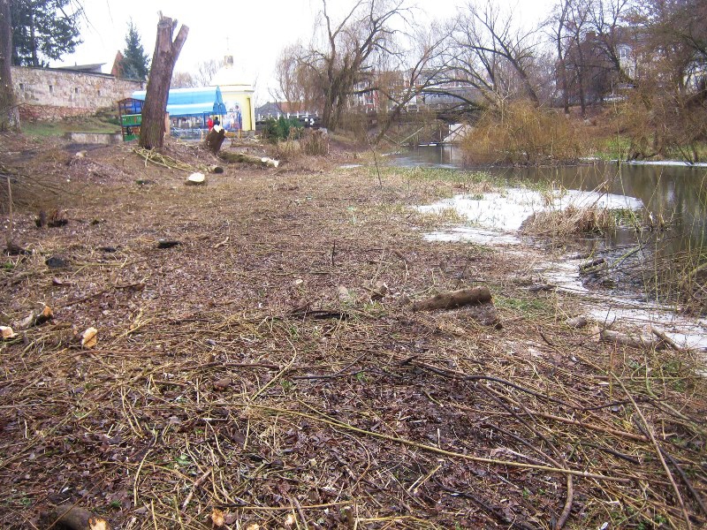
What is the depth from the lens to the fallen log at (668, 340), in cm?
361.1
